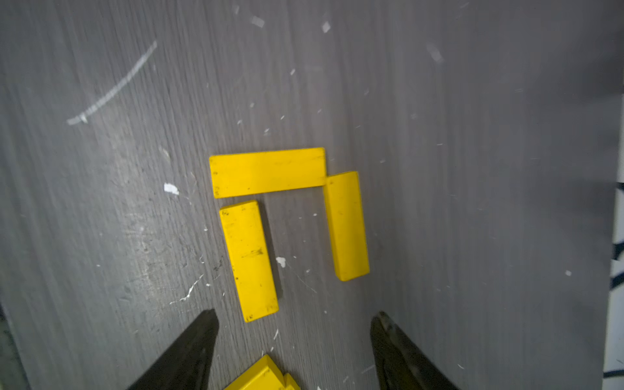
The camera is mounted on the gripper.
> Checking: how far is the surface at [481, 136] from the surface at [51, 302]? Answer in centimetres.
Roughly 38.3 cm.
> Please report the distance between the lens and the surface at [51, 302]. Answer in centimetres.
Its depth is about 14.7 cm.
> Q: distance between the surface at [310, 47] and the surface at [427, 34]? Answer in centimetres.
~11.2 cm
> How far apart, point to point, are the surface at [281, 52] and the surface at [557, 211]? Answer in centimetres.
Roughly 36.4 cm in a straight line.
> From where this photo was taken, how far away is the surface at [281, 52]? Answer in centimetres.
Somewhere near 16.6 cm.
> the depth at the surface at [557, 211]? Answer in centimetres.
Around 26.7 cm.
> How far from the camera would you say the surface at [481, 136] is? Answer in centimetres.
Roughly 22.5 cm.
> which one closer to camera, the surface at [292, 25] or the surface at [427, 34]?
The closer one is the surface at [292, 25].
